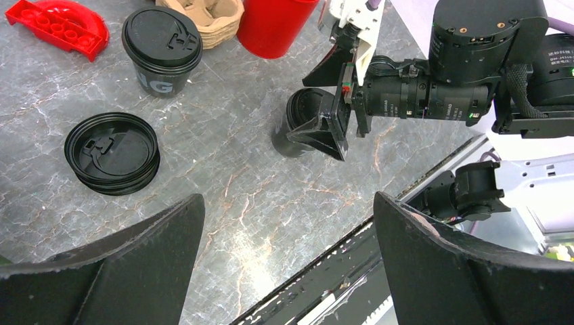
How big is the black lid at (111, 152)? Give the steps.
Physical size ≈ 10.0 cm
Opposite edges: (103, 113), (121, 194)
Size in the image = √((121 - 103)² + (194 - 113)²) = 83 px
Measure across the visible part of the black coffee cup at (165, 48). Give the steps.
Physical size ≈ 8.3 cm
Opposite edges: (133, 63), (199, 34)
Size in the image = √((199 - 133)² + (63 - 34)²) = 72 px
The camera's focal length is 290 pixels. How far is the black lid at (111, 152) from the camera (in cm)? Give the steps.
Distance from the camera = focal length · physical size / size in the image = 290 · 10.0 / 83 = 34.9 cm
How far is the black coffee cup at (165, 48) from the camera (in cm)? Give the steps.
Distance from the camera = focal length · physical size / size in the image = 290 · 8.3 / 72 = 33.4 cm
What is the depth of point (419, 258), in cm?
9.6
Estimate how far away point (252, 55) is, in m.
0.51
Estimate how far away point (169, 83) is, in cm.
37.3
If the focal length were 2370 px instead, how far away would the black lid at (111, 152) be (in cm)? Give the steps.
Distance from the camera = focal length · physical size / size in the image = 2370 · 10.0 / 83 = 285.5 cm
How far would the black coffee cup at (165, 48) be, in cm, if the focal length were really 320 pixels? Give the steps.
Distance from the camera = focal length · physical size / size in the image = 320 · 8.3 / 72 = 36.9 cm
